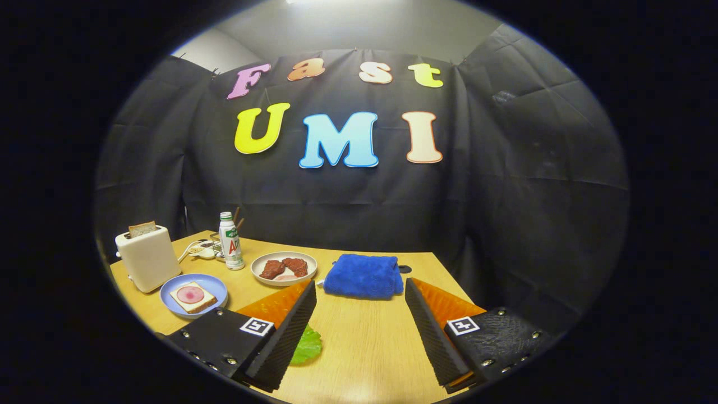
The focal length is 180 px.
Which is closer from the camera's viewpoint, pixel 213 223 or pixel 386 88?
pixel 386 88

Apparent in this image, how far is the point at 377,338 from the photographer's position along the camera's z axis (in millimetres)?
192

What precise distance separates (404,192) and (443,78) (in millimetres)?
503

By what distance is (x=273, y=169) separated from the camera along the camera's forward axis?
596mm

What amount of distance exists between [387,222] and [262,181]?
49.3 cm

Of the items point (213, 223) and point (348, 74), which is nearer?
point (348, 74)

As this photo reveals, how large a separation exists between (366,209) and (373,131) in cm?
30.2

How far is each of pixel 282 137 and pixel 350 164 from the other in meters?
0.292

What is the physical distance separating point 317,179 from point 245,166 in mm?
337

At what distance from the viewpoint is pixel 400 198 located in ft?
1.928

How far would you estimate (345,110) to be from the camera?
550 mm

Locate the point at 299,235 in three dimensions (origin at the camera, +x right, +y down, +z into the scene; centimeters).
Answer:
(-23.2, 13.1, 61.4)

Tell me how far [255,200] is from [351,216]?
0.386 meters

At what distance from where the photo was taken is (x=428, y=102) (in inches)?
19.78

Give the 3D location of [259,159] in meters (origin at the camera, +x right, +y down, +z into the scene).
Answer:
(-0.406, -0.199, 0.596)

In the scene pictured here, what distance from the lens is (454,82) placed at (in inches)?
16.00

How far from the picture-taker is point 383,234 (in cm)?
60.2

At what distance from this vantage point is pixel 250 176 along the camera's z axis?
0.605 meters

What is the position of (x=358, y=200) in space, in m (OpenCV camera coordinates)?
(-0.018, -0.014, 0.591)

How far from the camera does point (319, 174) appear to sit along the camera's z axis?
0.589 metres
